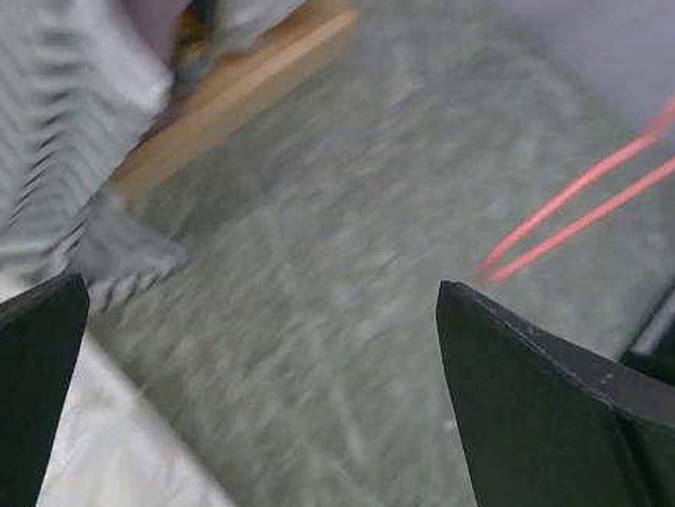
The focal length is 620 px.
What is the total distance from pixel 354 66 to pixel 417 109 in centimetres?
8.0

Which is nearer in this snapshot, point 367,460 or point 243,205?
point 367,460

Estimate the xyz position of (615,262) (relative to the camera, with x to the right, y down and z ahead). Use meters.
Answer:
(0.274, 0.008, 0.633)

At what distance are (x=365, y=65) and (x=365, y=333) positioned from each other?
29.2 centimetres

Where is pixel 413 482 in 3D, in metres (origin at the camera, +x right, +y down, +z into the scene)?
(0.057, 0.176, 0.489)

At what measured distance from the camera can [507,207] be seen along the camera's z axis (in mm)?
622

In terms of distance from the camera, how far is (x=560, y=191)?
65.1cm

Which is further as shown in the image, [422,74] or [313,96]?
[422,74]

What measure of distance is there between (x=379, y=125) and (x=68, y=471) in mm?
420

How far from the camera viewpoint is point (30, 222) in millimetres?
371

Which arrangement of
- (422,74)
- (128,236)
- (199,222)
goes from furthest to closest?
(422,74)
(199,222)
(128,236)

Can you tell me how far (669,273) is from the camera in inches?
25.46

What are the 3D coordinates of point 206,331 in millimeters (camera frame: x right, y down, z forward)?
(-104, 62, 488)

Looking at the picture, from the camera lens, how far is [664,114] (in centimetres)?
71.3

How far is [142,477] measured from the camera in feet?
1.14

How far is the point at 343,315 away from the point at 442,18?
1.280ft

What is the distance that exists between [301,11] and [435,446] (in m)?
0.44

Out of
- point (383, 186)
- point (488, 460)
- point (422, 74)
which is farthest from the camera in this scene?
point (422, 74)

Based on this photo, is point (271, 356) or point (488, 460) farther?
point (271, 356)

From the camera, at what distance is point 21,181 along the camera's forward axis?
12.86 inches

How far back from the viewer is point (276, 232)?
54.0 cm

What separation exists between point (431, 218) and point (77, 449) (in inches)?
14.52

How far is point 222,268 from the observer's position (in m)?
0.51
